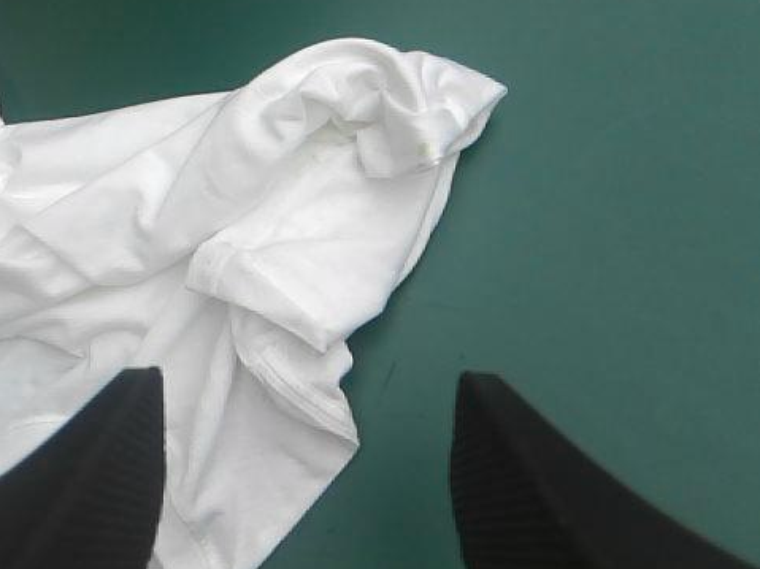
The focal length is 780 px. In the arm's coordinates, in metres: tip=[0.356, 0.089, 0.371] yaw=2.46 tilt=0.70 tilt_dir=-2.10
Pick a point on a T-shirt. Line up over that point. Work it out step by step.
T-shirt: at (78, 287)
Where the gripper would land: (368, 472)
Gap right in the picture ~ -0.159 m
Gap up in the picture ~ 0.095 m
Picture right, in the arm's axes = (cos(yaw), sin(yaw)) = (cos(2.46), sin(2.46)) = (-0.777, 0.630)
Picture up, in the arm's axes = (-sin(yaw), cos(yaw)) = (-0.630, -0.777)
Move = gap right * picture right + gap up * picture up = -0.159 * (-0.777, 0.630) + 0.095 * (-0.630, -0.777) = (0.064, -0.174) m
Target = tip + move = (0.356, 0.089) + (0.064, -0.174) = (0.420, -0.085) m
Length of the move = sqrt(0.064**2 + (-0.174)**2) = 0.185 m
Lined up already (within 0.02 m)? 0.185 >= 0.02, so no
